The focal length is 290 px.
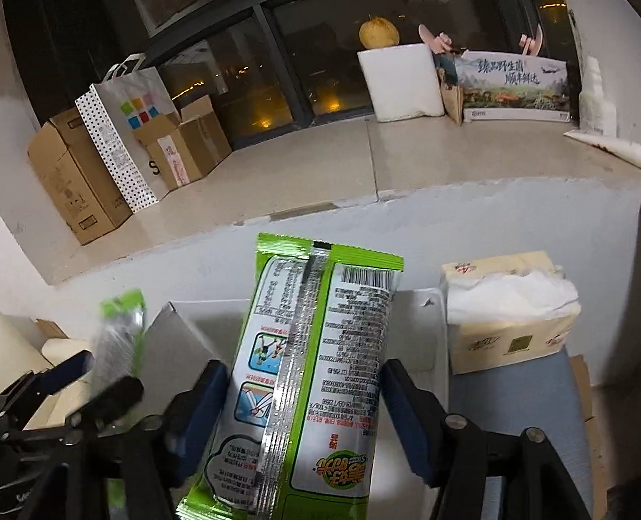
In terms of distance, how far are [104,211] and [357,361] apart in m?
0.803

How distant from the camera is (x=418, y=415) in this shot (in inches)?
2.85

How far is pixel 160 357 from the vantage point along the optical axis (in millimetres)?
277

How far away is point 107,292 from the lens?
20.70 inches

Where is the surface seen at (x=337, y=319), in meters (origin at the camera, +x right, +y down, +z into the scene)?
(0.007, 0.023, 0.112)

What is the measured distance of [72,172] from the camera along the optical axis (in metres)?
0.535

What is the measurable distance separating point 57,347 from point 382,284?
1.259m

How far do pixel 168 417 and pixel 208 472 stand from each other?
0.111 ft

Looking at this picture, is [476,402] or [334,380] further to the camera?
[476,402]

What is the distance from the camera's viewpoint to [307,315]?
0.372 feet

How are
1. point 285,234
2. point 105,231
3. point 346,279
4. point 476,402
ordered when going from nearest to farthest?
1. point 346,279
2. point 476,402
3. point 285,234
4. point 105,231

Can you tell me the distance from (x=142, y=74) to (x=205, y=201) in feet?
1.848

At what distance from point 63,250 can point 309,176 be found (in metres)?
0.811

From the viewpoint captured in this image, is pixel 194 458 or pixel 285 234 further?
pixel 285 234

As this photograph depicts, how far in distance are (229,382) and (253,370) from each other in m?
0.011

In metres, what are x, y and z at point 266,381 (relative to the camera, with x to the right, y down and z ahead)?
(-0.020, 0.045, 0.099)

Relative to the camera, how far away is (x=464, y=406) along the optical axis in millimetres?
229

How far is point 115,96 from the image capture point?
536 millimetres

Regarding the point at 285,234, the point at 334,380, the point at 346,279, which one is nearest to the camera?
the point at 334,380

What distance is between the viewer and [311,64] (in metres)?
0.698

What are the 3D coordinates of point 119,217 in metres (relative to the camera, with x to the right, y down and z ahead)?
(-0.552, -0.134, 0.663)

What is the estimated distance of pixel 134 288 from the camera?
0.501 meters

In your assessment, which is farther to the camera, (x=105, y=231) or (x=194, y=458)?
(x=105, y=231)
